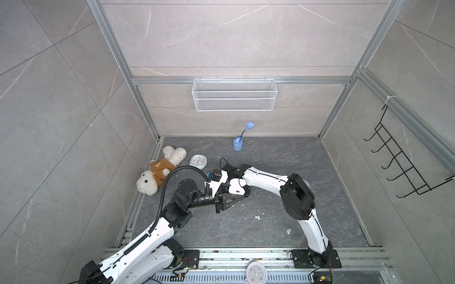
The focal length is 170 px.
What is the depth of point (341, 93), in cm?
101.3
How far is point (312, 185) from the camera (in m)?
0.992
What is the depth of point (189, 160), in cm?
108.8
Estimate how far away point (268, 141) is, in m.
1.200
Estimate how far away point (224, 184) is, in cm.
62.8
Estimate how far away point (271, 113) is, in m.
1.125
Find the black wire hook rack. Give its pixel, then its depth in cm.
(420, 186), 59.0 cm
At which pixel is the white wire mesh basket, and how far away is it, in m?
(257, 97), 0.899 m
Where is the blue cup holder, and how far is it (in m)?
(238, 143), 1.094 m
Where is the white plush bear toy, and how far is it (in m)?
(174, 157), 0.979 m
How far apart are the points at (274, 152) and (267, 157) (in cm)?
7.3
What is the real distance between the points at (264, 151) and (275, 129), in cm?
19.8
